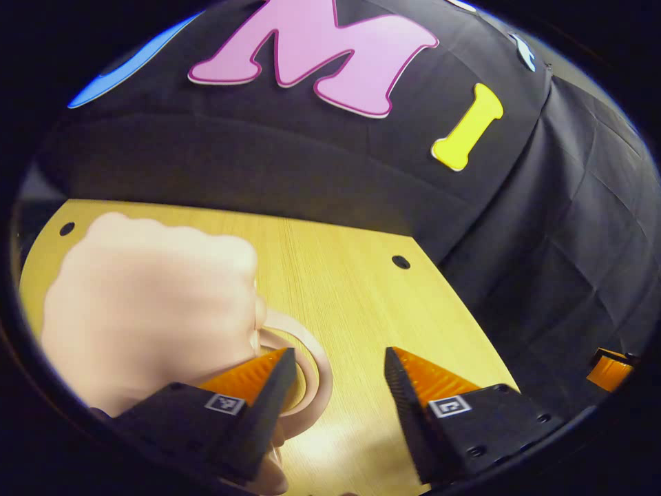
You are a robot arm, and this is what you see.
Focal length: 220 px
[INFO] viewer distance to the point at (x=248, y=211): 0.424 m
[INFO] the point at (x=286, y=263) depth (from camera): 0.379 m
[INFO] distance camera to the table at (x=343, y=275): 0.411 m
[INFO] Distance (the point at (x=286, y=263), the table at (x=343, y=275)): 0.112 m
[INFO] the point at (x=296, y=297) or the point at (x=447, y=394) in front: the point at (x=447, y=394)
